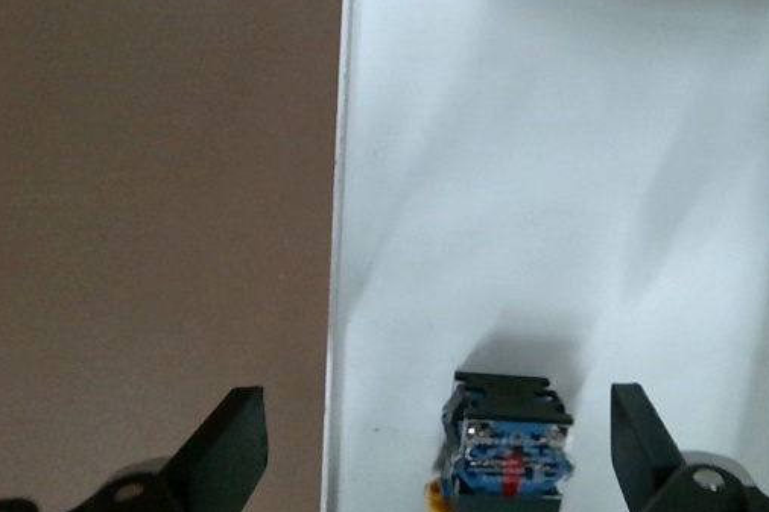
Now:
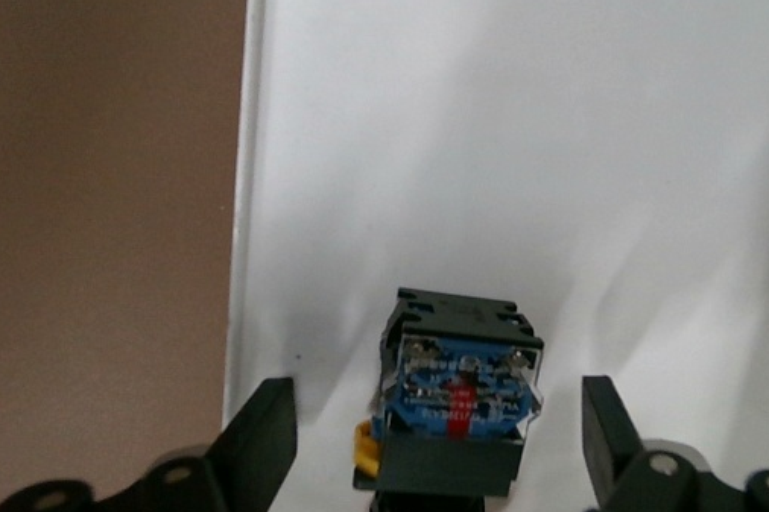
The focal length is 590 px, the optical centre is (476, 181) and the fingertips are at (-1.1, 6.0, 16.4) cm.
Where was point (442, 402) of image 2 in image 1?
[497, 470]
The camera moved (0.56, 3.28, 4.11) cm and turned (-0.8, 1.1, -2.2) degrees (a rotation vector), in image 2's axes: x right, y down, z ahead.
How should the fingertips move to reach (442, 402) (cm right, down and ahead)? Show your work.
Same point in image 1: (497, 470)
Lens distortion: small
Without the rotation = (497, 470) rotated by (0.8, -1.1, 2.2) degrees = (475, 460)
Disparity in y = 460 - 402 = 58 px
Pixels from centre = 460 - 181 = 279 px
Depth = (focal length * move down - pixels from centre * move ahead) / disparity = (590 * 3.28 - 279 * 4.11) / 58 = (1935.2 - 1146.69) / 58 = 788.51 / 58 = 13.6 cm
Right of the camera = (x - centre x) * depth / focal length = (442 - 476) * 13.6 / 590 = -0.8 cm
Down from the camera = (y - centre y) * depth / focal length = (402 - 181) * 13.6 / 590 = 5.1 cm
From the fingertips = (right, down, depth) - fingertips = (-0.8, 5.1, 13.6) - (-1.1, 6.0, 16.4) = (0.3, -0.9, -2.8) cm
Is that point where the fingertips would close? maybe
